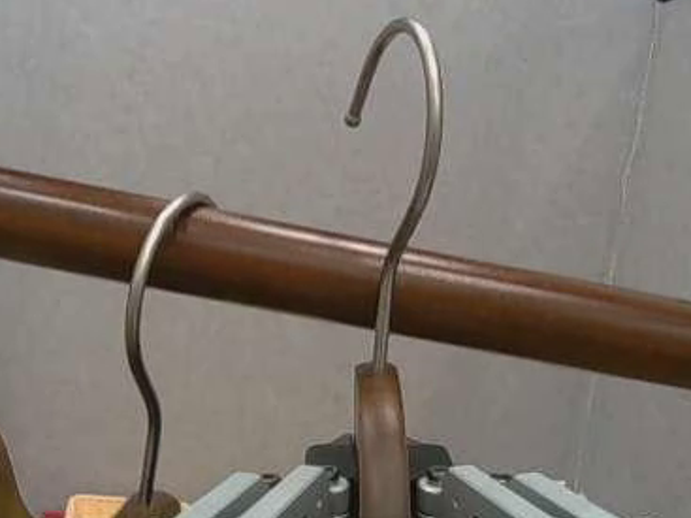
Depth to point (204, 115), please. 1.042 meters.
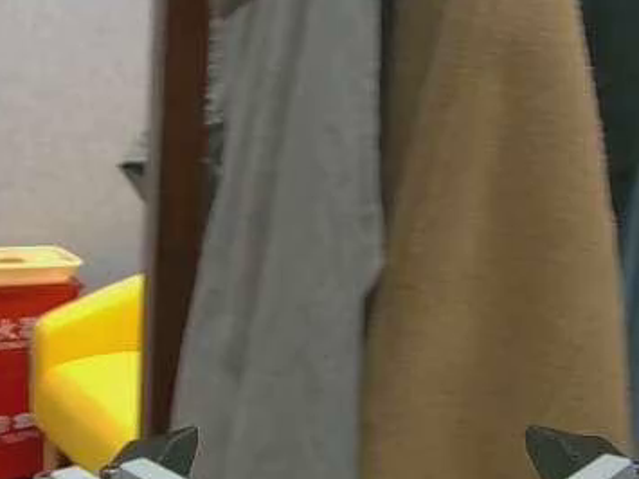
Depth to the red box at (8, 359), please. 1.830 meters.
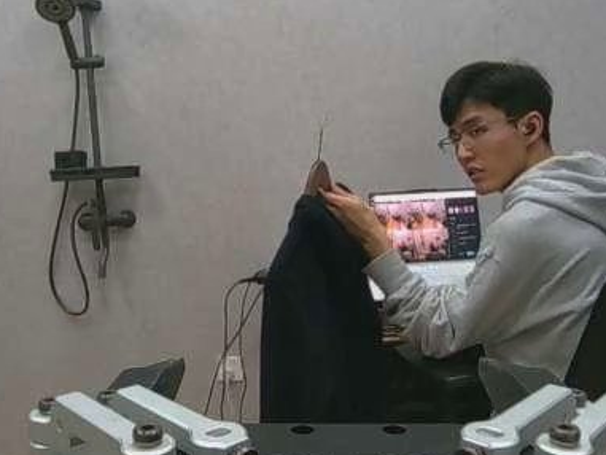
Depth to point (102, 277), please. 2.071 meters.
